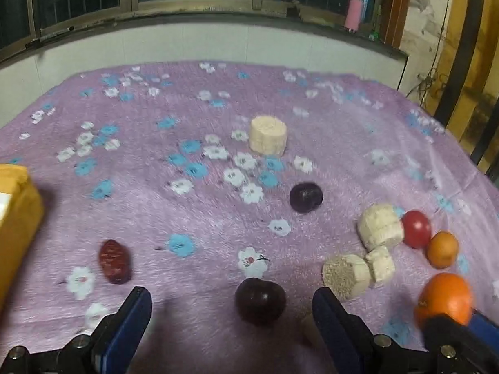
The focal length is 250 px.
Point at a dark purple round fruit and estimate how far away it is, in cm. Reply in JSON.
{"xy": [260, 300], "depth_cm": 11.8}
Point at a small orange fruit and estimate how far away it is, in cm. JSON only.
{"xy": [442, 251], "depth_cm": 14.0}
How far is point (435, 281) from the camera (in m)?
0.090
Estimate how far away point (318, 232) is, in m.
0.171
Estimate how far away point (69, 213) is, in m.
0.171
